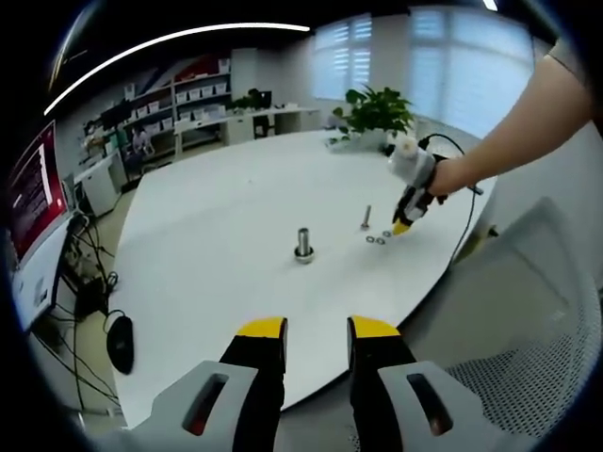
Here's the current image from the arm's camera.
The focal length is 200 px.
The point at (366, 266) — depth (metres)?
I'd estimate 0.368 metres.
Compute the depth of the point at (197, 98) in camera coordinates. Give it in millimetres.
Roughly 3560 millimetres.
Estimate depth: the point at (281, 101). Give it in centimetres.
Its depth is about 456.8 centimetres.
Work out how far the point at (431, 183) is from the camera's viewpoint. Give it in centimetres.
I'd estimate 29.7 centimetres.
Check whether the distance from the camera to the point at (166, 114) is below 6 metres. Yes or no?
Yes
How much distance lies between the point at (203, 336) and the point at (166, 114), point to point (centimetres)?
Just about 555.9 centimetres.
